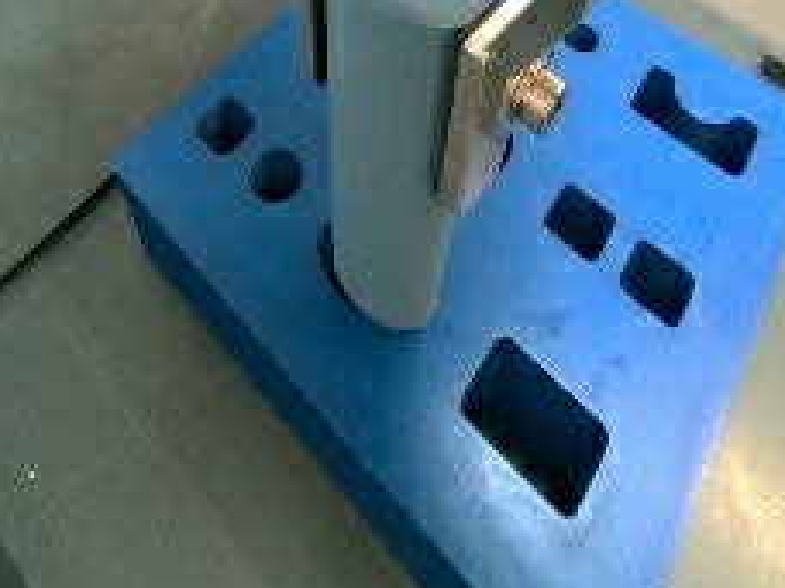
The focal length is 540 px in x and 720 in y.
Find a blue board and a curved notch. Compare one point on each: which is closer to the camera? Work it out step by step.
Blue board: at (604, 304), depth ≈ 20.2 cm
Curved notch: at (731, 146), depth ≈ 25.6 cm
Compare the depths: 20.2 < 25.6
Closer: blue board
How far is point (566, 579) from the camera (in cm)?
15.9
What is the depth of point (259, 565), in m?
0.208
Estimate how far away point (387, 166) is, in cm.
14.1
